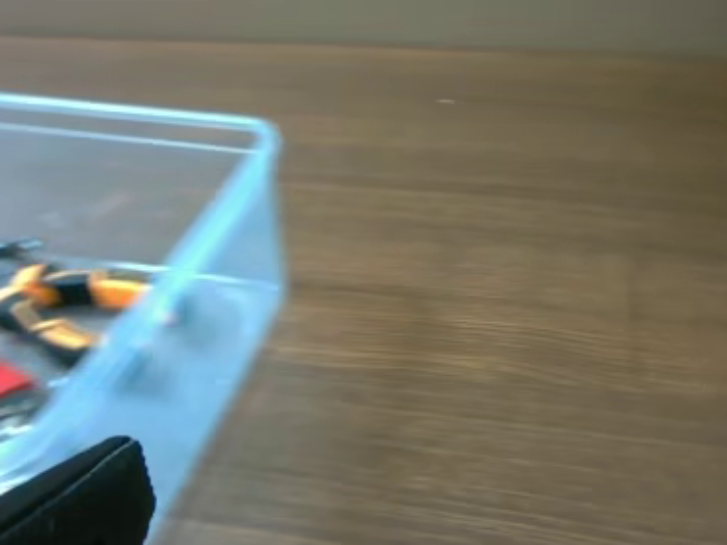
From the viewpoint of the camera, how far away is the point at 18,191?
367 millimetres

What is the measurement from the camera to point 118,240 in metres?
0.373

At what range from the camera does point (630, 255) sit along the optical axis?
35.2 centimetres

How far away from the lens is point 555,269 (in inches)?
13.75

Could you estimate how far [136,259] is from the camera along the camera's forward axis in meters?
0.382

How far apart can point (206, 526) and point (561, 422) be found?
15.1cm

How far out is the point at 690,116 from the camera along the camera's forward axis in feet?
1.518

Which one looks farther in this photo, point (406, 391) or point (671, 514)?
point (406, 391)

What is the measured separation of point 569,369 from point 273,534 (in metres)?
0.148

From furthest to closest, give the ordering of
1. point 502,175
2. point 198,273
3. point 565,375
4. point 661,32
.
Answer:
point 661,32 > point 502,175 > point 565,375 > point 198,273

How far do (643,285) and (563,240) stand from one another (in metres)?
0.056

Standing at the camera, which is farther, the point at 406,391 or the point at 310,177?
the point at 310,177

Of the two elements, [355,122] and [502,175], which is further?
[355,122]

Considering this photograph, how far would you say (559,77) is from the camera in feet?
1.727

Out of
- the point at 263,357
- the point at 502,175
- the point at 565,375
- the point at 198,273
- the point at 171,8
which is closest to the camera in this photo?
the point at 198,273

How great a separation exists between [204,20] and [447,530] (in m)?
0.556

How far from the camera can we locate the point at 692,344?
0.299m

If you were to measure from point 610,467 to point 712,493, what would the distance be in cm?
4.1

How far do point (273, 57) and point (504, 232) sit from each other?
32.1cm

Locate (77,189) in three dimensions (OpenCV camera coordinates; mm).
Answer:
(-145, -44, 352)

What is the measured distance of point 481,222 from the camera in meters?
0.387

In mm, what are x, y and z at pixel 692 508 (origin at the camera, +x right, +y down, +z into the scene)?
(131, 94, 240)

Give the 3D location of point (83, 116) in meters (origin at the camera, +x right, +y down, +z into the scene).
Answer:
(-0.128, -0.073, 0.314)
